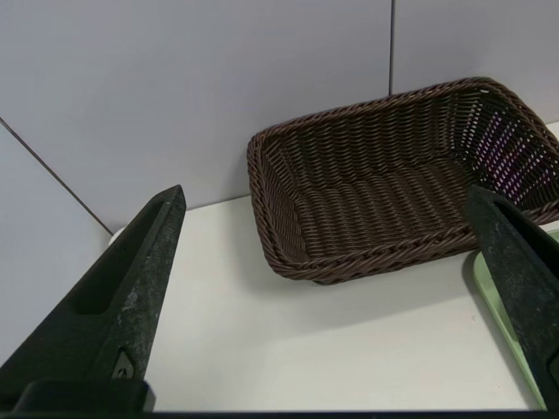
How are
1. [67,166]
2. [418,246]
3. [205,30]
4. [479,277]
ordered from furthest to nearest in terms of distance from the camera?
[67,166]
[479,277]
[205,30]
[418,246]

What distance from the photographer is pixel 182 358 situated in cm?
40.4

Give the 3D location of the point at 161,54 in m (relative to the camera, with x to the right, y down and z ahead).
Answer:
(-0.113, -0.148, 0.360)

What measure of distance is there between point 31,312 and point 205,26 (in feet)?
1.06

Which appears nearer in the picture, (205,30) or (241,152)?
(205,30)

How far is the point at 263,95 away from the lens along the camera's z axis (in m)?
0.41

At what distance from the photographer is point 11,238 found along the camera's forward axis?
14.54 inches

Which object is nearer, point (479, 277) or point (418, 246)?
point (418, 246)

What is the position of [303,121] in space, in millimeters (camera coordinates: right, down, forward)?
(28, -101, 431)

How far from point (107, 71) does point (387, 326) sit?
37.5 cm

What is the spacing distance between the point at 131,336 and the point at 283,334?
336 millimetres

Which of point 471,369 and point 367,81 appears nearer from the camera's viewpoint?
point 471,369

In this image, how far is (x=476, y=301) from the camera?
374 millimetres

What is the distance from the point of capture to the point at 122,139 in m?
0.43

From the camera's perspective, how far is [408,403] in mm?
333

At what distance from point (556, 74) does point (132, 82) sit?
1.601 ft

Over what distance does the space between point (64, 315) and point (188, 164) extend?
410 millimetres

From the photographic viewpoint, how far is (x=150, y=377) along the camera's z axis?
398mm

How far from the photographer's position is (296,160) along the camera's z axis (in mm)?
464

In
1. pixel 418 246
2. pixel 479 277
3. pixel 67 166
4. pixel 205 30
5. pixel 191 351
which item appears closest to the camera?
pixel 418 246

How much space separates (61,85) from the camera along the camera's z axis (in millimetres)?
369

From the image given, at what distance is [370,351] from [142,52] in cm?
36.2

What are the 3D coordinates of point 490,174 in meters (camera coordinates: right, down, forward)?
(0.250, -0.041, 0.433)
